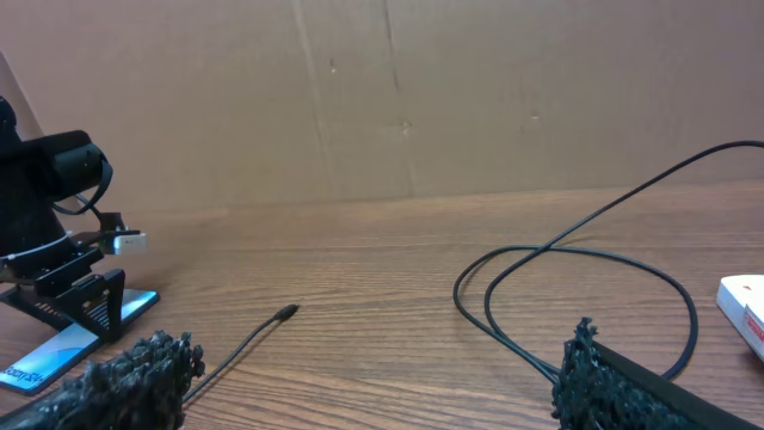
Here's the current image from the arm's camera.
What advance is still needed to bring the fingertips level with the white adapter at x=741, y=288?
approx. 186 mm
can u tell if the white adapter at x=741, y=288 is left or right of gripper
right
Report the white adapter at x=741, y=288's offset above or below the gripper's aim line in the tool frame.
down by 112 mm
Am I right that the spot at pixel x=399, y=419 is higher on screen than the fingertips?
no
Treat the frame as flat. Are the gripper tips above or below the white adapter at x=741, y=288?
below
